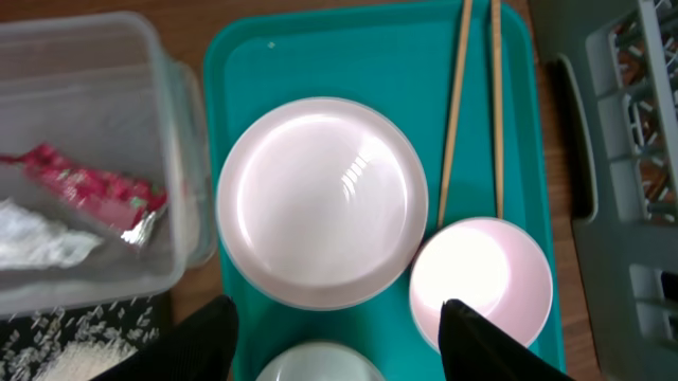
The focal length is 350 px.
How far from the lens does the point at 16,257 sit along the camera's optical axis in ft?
0.93

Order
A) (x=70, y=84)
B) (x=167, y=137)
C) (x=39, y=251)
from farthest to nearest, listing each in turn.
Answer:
(x=70, y=84), (x=39, y=251), (x=167, y=137)

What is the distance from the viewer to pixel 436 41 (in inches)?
13.12

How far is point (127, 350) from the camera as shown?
320 mm

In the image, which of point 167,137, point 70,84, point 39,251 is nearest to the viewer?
point 167,137

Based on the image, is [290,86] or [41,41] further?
[290,86]

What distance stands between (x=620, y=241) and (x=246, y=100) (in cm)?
35.4

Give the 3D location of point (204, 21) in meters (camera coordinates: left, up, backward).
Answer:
(0.131, 0.165, -0.331)

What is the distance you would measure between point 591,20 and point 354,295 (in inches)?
11.92

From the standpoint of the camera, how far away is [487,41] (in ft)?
1.10

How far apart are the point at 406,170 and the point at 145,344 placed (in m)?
0.29

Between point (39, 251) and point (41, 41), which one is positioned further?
point (39, 251)

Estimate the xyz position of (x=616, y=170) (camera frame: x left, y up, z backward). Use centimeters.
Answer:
(-23.0, 1.8, -28.4)

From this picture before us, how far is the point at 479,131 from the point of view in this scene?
0.33 metres

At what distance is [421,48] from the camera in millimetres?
333

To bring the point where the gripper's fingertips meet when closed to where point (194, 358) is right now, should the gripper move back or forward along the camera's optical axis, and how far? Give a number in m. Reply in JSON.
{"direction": "back", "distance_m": 0.026}

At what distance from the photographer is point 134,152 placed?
32.5cm

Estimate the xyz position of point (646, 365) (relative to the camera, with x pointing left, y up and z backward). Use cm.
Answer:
(-25.4, -14.4, -28.3)

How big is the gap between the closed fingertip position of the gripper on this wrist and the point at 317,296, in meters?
0.23

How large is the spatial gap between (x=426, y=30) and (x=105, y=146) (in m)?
0.33

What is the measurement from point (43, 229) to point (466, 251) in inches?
14.20

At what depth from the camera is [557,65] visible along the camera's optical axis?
0.32 m

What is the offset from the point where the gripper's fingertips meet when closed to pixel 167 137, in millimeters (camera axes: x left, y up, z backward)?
(112, 70, -129)

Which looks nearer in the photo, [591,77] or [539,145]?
[591,77]

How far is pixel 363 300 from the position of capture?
312 millimetres

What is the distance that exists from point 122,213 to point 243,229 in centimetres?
10.0

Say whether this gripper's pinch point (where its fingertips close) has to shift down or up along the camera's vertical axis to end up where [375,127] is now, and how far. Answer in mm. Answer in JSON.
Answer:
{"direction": "up", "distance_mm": 92}
